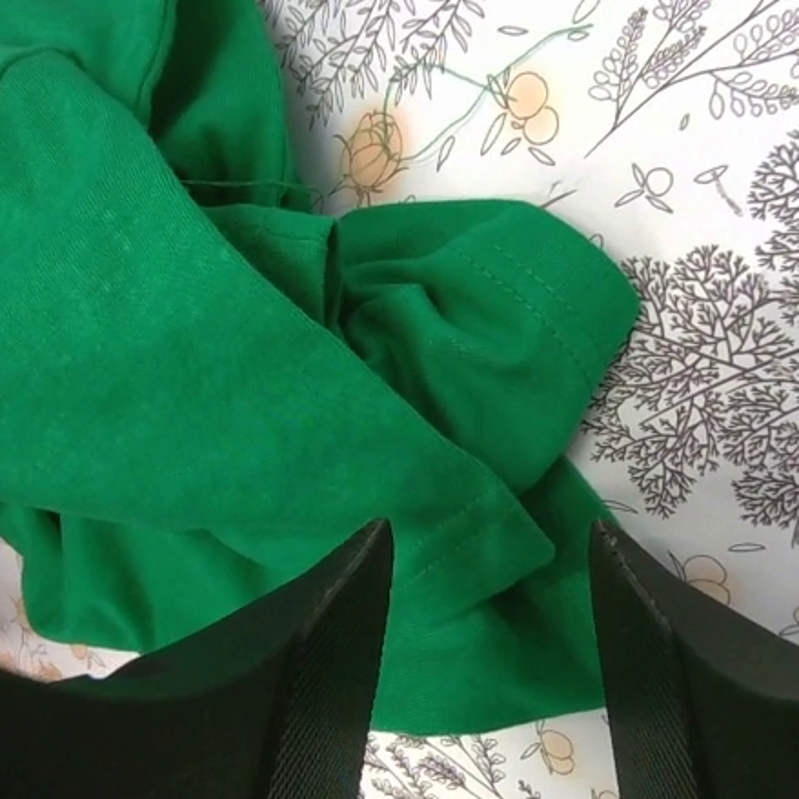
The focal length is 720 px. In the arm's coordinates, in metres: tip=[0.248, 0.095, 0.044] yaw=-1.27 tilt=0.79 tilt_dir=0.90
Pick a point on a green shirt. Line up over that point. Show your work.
Green shirt: pixel (186, 359)
Spot straight below the gripper: (509, 520)
Error right in the image ~ -0.048 m
Error up in the image ~ 0.037 m
Image right, in the arm's axes = (cos(yaw), sin(yaw)) = (cos(-1.27), sin(-1.27)) = (0.296, -0.955)
Image up, in the arm's axes = (-sin(yaw), cos(yaw)) = (0.955, 0.296)
Move = error right * image right + error up * image up = -0.048 * (0.296, -0.955) + 0.037 * (0.955, 0.296) = (0.021, 0.057) m
New position = tip + move = (0.248, 0.095) + (0.021, 0.057) = (0.269, 0.152) m
Distance to move = sqrt(0.021**2 + 0.057**2) = 0.061 m
Lined up to begin with (within 0.02 m)? 0.061 >= 0.02, so no
